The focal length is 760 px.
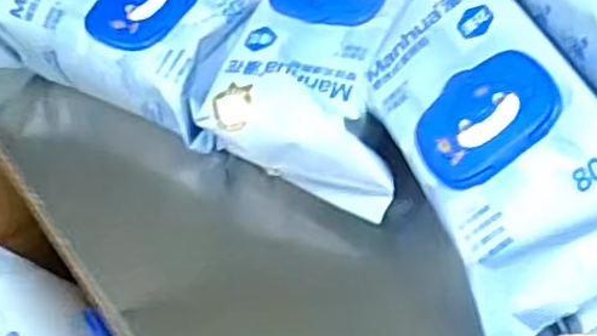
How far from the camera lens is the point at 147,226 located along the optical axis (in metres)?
0.629

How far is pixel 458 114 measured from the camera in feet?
1.364

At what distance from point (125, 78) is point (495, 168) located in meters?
0.267

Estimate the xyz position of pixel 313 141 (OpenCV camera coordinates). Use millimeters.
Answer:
(9, -16, 466)

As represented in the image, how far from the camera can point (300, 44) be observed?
50.3 centimetres

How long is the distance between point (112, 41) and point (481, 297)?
0.980ft

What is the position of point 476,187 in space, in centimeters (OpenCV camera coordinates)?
(9.5, 1.0, 40.1)

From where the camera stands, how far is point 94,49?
1.737 ft

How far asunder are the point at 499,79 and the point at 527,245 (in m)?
0.092

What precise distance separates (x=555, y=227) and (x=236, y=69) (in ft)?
0.752

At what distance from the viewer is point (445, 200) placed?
0.409 meters

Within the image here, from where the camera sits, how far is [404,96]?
45.1 centimetres

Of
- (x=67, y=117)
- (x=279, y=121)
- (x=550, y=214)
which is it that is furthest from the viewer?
(x=67, y=117)

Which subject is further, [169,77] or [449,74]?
[169,77]

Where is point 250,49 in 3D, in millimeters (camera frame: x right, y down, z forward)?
(-32, -80, 508)

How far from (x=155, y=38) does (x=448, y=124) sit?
0.223m

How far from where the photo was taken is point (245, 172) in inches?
21.89

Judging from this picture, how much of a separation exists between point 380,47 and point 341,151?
3.13 inches

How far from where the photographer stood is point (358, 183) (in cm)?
46.4

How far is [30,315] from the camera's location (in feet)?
1.150

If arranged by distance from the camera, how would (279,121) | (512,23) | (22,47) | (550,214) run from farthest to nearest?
(22,47) > (279,121) > (512,23) > (550,214)

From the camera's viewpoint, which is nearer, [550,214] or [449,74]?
[550,214]

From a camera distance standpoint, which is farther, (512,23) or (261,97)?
(261,97)
